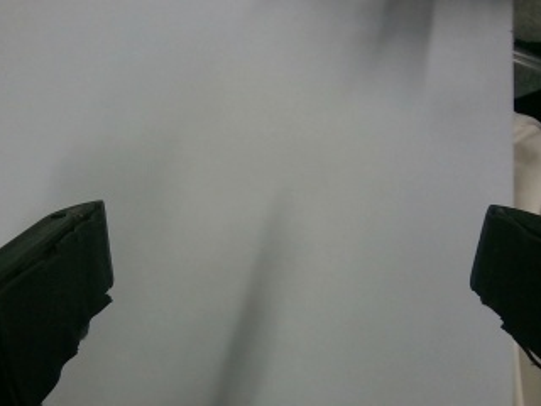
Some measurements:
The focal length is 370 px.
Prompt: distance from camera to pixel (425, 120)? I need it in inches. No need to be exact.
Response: 10 in

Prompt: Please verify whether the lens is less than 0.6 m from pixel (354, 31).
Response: Yes

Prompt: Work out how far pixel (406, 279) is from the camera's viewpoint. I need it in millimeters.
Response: 211 mm

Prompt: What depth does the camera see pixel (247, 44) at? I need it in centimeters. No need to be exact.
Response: 25 cm

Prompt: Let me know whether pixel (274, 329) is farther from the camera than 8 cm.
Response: Yes

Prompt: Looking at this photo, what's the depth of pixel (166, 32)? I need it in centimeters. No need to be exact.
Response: 25 cm

